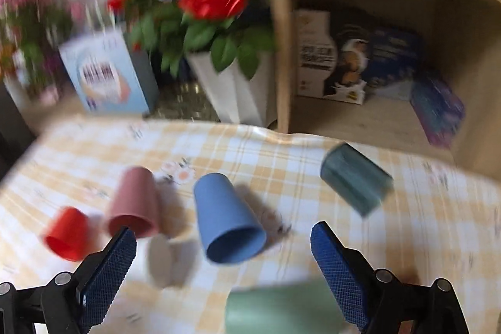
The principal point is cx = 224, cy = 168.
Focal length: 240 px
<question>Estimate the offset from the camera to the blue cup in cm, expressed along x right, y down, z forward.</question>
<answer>[0.5, 5.5, 25.1]</answer>
